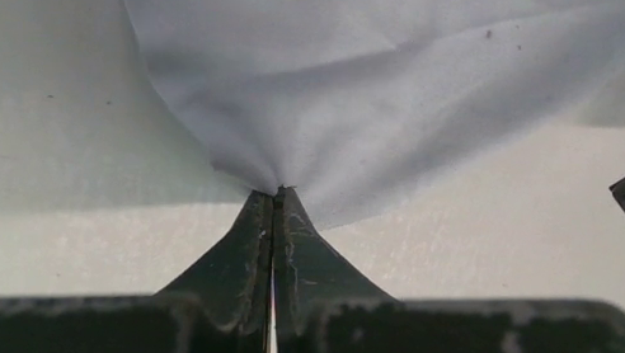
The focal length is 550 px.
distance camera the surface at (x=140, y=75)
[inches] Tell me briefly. The depth of the surface at (x=140, y=75) is 4.8in.
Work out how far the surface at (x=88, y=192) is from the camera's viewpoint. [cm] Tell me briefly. Relative to the camera, the surface at (x=88, y=192) sits at a depth of 13.5cm.
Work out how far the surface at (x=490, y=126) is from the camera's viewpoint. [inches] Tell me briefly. Seen from the camera, the surface at (x=490, y=126) lies at a depth of 6.8in.
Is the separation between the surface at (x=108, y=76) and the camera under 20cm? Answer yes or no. Yes
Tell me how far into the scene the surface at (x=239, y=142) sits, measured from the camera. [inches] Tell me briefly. In camera coordinates, the surface at (x=239, y=142) has a depth of 5.6in.
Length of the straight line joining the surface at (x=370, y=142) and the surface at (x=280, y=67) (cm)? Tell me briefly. The surface at (x=370, y=142) and the surface at (x=280, y=67) sit about 3.9cm from each other.
